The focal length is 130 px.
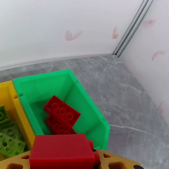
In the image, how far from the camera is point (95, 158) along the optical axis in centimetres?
7.2

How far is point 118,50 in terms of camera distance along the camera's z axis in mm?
612

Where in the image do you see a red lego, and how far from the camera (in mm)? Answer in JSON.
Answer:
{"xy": [61, 156], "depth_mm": 64}

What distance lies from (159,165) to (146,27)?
1.804ft

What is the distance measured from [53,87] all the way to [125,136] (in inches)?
9.00

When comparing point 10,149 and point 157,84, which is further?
point 157,84

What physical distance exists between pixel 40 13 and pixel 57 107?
9.06 inches

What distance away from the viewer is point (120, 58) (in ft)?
2.096

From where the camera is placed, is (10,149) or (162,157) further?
(162,157)

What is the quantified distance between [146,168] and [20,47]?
0.487 m

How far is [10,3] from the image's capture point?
198 mm

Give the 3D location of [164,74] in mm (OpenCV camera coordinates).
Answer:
(363, -48, 490)

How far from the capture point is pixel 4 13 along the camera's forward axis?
8.21 inches

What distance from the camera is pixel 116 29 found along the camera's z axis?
50.2cm

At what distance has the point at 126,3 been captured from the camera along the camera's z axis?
405mm

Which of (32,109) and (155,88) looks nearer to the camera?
(32,109)

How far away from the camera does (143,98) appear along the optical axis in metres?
0.470

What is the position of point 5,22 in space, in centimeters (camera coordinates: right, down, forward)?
(-17.4, -14.6, 22.5)
